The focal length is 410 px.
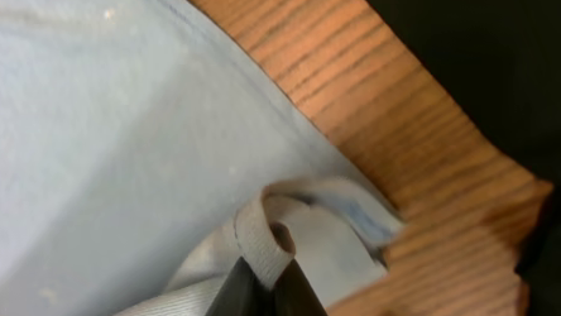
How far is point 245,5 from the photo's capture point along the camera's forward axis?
0.731 ft

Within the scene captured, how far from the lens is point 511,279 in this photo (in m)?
0.220

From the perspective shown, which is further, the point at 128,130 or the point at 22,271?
the point at 22,271

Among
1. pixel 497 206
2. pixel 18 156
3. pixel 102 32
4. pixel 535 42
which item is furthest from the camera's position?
pixel 18 156

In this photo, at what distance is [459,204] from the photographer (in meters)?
0.219

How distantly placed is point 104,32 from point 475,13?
0.206 metres

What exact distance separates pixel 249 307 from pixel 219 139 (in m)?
0.171

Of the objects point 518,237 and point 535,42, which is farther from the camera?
point 518,237

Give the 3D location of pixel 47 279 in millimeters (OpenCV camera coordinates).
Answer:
(-155, 81, 271)

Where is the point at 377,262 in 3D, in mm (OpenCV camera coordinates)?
(52, 56, 229)

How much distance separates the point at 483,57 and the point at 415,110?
0.134 ft

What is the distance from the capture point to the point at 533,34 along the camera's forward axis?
193mm

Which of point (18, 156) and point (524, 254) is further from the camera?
point (18, 156)

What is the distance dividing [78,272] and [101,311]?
29mm

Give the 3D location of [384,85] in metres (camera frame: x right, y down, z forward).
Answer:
(0.055, -0.039, 0.216)

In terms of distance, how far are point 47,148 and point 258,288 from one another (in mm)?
228

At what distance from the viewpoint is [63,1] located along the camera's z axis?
0.791 feet

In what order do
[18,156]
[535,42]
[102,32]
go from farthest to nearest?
[18,156], [102,32], [535,42]

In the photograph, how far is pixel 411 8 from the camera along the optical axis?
0.672ft

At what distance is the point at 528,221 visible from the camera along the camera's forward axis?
0.215 metres

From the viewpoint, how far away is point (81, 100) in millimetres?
248

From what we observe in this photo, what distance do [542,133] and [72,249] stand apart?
0.909 ft

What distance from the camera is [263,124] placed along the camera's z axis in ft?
0.758
